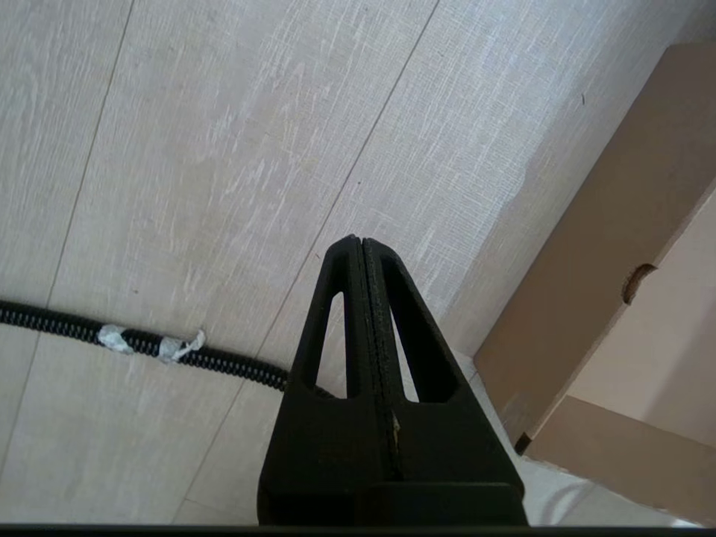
Between the spot at pixel [570, 227] and the spot at pixel [225, 424], the greater distance from the camera belongs to the spot at pixel [225, 424].
The spot at pixel [259, 204] has a depth from the camera of 17 inches.
The image puts the spot at pixel [137, 257] at a depth of 17 inches.
The spot at pixel [623, 337] is at a depth of 18 inches.
The distance from the spot at pixel [26, 326] to the spot at pixel [259, 204] is 10 inches.
The distance between the lens and the spot at pixel [26, 326] is 17 inches.
The distance from the camera to the spot at pixel [287, 272] is 18 inches.
